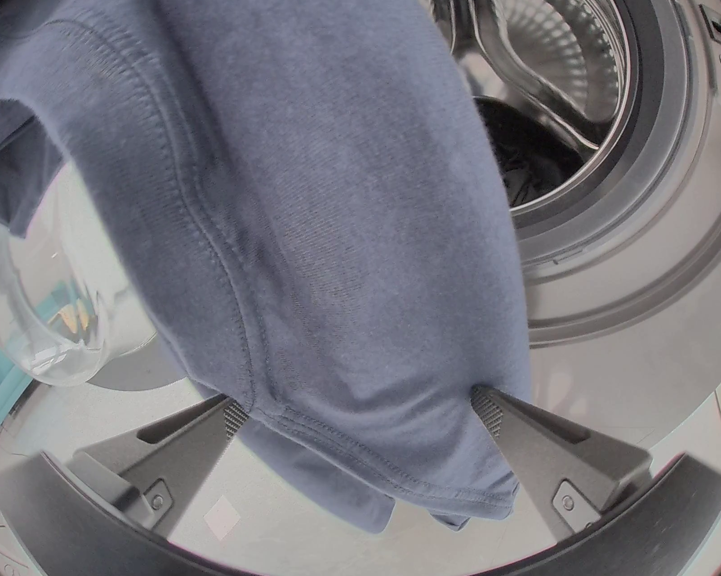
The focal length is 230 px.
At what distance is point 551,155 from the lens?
273 mm

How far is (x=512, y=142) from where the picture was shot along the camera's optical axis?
11.23 inches

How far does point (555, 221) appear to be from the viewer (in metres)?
0.123

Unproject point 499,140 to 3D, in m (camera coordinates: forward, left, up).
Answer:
(0.293, -0.222, 0.230)

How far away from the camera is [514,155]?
0.276m

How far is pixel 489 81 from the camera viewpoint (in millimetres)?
237

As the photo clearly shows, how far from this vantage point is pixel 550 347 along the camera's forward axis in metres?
0.155

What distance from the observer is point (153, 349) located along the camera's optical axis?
23.6 cm

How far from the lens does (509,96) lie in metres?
0.237

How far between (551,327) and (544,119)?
32.0 cm

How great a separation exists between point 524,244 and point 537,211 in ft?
0.190

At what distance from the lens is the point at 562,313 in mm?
137

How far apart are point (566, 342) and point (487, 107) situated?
0.342 m

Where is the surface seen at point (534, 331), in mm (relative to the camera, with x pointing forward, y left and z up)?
(159, -138, -37)

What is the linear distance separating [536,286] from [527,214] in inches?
2.61

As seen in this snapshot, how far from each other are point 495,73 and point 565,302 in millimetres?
334

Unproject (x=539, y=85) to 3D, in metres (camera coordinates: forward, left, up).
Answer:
(0.206, -0.259, 0.284)
